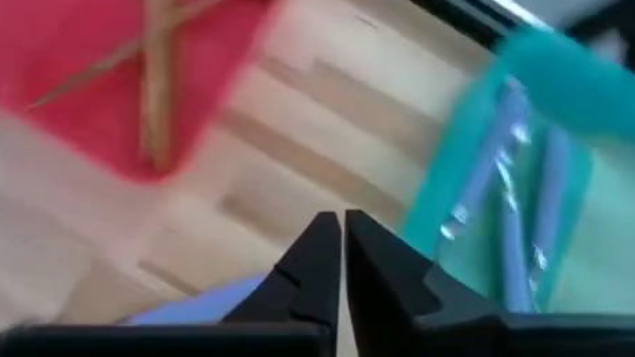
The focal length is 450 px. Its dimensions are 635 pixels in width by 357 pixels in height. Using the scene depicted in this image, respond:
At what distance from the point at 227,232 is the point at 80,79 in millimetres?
124

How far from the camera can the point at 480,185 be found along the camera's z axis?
0.290 m

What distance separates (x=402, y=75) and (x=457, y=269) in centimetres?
12.7

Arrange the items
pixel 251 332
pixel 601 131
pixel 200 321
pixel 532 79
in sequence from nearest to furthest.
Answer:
pixel 251 332 → pixel 200 321 → pixel 532 79 → pixel 601 131

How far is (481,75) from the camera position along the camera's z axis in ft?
0.988

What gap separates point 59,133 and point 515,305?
0.938ft

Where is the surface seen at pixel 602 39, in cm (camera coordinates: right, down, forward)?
(19.0, -9.3, 30.1)

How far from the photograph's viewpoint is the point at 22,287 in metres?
0.234

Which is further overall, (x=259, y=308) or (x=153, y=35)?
(x=153, y=35)

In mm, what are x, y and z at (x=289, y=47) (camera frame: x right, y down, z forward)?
(-18, -83, 279)

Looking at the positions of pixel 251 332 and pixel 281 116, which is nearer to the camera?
pixel 251 332

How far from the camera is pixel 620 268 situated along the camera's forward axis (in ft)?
0.996

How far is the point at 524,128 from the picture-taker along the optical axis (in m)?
0.295

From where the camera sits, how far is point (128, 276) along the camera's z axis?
24.6cm

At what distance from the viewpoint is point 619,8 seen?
11.76 inches

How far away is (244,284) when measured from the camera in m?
0.254

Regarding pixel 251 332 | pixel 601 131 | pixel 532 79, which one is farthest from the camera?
pixel 601 131

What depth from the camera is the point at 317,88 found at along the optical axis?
280 mm

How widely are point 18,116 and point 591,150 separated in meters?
0.356

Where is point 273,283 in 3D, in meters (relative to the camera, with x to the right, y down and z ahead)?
(-0.007, 0.016, 0.070)

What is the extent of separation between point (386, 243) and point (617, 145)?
0.278m

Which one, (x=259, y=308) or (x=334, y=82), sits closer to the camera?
(x=259, y=308)

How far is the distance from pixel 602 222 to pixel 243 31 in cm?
26.5
